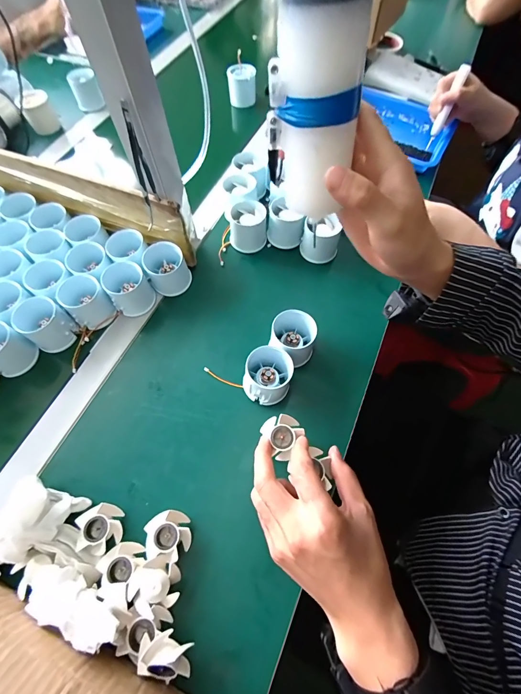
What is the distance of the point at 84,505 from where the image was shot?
0.325 meters

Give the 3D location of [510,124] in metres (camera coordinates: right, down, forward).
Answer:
(0.460, -0.409, 0.587)

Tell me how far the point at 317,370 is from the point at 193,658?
0.301 metres

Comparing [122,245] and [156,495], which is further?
[122,245]

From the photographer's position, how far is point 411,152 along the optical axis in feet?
1.983

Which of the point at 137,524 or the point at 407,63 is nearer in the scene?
the point at 137,524

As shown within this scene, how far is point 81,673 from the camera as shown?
0.788ft

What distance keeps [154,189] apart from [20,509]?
356mm

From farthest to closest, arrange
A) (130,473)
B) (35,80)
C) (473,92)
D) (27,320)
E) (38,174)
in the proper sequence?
(35,80) > (473,92) > (38,174) > (27,320) > (130,473)

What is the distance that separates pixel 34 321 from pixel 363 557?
0.438m

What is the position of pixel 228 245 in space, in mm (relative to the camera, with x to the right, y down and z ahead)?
(-49, -156, 491)

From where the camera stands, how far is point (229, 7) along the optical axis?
962mm

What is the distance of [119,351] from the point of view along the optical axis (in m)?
0.431

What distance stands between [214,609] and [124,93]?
476 millimetres

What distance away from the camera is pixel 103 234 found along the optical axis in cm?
46.8

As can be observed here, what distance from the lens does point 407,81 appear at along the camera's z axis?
0.667m

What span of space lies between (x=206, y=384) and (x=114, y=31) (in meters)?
0.330

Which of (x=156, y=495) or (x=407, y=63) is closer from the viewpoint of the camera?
(x=156, y=495)

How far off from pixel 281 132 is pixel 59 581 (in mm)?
412

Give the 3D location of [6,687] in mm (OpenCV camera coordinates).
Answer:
(-173, 232, 218)

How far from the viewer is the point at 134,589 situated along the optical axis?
28.6 cm

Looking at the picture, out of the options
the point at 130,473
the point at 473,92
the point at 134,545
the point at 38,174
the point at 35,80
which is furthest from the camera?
the point at 35,80

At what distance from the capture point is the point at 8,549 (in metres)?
0.281
